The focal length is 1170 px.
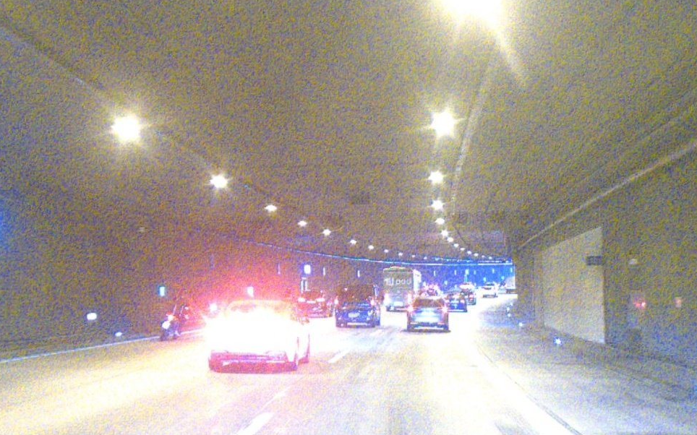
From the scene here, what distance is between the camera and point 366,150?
1198 inches

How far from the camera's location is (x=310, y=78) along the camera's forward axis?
20.3m

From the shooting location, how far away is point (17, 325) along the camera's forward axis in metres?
31.7

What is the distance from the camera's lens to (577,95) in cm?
2252

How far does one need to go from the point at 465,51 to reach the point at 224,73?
4.16 metres

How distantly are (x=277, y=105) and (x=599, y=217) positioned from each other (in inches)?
558

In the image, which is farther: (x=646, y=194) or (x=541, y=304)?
(x=541, y=304)

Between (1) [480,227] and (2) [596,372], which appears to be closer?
(2) [596,372]

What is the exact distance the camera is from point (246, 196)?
43212mm

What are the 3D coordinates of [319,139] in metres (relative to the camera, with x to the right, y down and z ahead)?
(-0.69, -1.76, 28.16)

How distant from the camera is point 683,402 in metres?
17.3

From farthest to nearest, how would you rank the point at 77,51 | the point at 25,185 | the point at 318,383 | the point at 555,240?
the point at 555,240 > the point at 25,185 > the point at 318,383 > the point at 77,51

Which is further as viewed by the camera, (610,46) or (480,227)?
(480,227)

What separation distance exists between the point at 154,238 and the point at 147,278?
213cm

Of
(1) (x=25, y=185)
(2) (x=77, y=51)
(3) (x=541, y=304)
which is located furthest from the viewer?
(3) (x=541, y=304)

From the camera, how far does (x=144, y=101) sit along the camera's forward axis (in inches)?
880

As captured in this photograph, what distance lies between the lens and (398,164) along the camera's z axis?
33733 mm

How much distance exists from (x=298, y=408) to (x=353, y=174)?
67.6 ft

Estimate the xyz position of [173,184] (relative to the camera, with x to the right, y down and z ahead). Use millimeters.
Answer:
(-5623, -1007, 38279)

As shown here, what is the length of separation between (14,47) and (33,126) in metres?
7.91

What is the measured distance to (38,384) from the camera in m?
19.8

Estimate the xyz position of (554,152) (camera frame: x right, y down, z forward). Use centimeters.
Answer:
(566, -170, 3188)

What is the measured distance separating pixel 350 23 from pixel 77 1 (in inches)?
144
